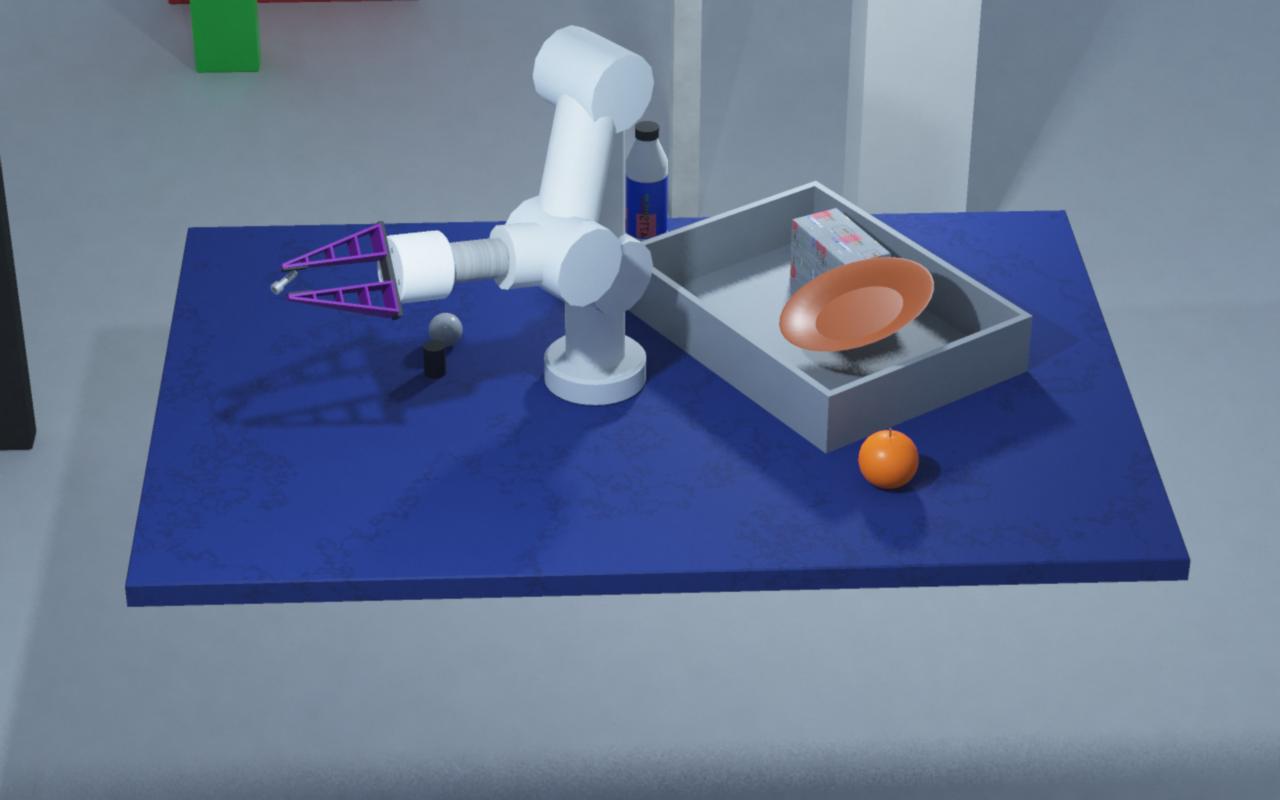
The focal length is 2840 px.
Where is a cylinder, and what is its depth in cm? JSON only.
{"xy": [434, 359], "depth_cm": 328.0}
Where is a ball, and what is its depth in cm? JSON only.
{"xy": [445, 329], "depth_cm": 332.7}
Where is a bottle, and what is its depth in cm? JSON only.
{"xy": [646, 184], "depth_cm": 350.0}
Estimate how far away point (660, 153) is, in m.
3.50
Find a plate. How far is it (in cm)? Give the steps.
Location: (856, 304)
Edges: (780, 329), (932, 279)
Size in the image = sqrt((932 - 780)^2 + (329 - 279)^2) = 160 px
Real size ≈ 18.4 cm
Depth = focal length * real size / size in the image = 2840 * 18.4 / 160 = 326.6 cm
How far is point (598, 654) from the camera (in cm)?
395.0
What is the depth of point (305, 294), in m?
2.90
